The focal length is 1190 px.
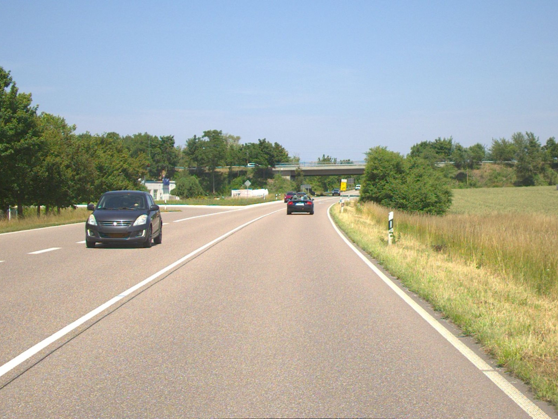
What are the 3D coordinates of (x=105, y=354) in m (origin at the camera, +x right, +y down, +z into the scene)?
(-1.60, 1.32, 11.04)

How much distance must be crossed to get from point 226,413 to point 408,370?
237cm

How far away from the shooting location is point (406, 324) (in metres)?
13.6

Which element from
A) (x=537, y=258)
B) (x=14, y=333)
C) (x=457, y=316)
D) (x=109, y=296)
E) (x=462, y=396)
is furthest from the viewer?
(x=537, y=258)

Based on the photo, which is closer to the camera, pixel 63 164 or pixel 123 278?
pixel 123 278

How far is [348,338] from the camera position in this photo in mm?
12275

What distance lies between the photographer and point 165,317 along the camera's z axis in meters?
14.1

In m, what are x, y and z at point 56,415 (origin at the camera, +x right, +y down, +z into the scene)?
(-1.50, 1.38, 8.10)

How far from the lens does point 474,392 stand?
29.7 ft

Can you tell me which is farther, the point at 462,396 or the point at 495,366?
the point at 495,366

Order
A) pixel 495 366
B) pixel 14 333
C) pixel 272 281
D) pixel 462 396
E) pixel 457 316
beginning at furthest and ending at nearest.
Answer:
pixel 272 281 > pixel 457 316 > pixel 14 333 > pixel 495 366 > pixel 462 396

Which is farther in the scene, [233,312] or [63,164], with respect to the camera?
[63,164]

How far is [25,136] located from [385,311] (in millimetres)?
49340

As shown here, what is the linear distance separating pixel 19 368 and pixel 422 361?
3.51 metres

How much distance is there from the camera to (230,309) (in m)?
15.1

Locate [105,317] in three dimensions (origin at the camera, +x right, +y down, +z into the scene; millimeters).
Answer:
(-2034, 1261, 14036)

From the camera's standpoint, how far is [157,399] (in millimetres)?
8693

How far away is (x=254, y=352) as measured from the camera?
1117 cm

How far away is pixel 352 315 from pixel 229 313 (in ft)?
4.96

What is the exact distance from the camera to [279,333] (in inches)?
496

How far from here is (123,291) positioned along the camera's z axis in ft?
57.3

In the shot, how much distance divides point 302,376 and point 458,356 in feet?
6.10

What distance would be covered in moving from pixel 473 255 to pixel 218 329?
15.8 meters
